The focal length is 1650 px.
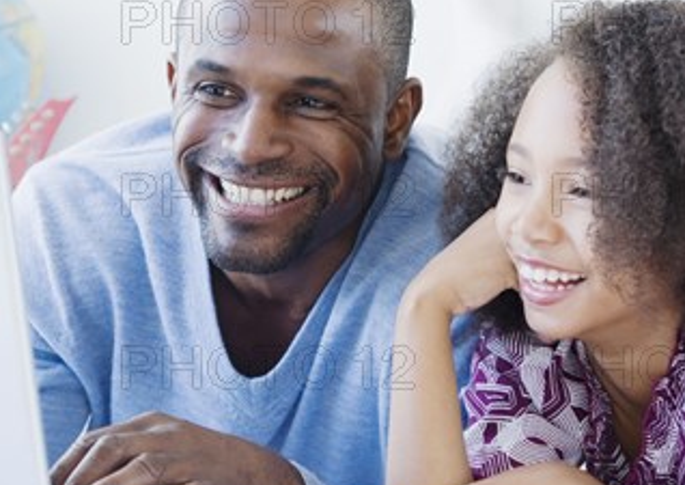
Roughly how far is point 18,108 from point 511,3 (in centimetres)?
80

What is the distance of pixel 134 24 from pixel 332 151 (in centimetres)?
148

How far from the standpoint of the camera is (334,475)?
1.44m

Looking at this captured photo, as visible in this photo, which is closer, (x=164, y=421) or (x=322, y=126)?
(x=164, y=421)

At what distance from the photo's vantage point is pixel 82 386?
1.48m

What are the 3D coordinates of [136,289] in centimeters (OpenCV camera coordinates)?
(-19, 4, 149)

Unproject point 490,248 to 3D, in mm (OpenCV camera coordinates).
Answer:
(111, 5, 1240)

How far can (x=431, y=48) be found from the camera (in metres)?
2.59

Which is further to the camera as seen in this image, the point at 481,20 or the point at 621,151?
the point at 481,20

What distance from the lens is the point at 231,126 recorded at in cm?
138

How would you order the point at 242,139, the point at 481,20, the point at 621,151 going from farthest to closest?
the point at 481,20 → the point at 242,139 → the point at 621,151

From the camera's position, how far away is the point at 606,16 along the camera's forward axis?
3.95ft

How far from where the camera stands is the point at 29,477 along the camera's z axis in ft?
3.06

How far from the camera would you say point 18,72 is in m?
2.62

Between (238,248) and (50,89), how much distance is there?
59.3 inches

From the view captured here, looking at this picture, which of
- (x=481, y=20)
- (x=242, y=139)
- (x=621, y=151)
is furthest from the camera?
(x=481, y=20)

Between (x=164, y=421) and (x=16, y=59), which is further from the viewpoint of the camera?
(x=16, y=59)

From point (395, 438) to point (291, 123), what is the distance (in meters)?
0.30

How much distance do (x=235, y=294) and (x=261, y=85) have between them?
0.22m

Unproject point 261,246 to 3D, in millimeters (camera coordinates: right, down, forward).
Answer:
(-68, 4, 1400)

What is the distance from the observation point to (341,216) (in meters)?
1.43

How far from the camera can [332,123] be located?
4.51 feet

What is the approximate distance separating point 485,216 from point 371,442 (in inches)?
10.4
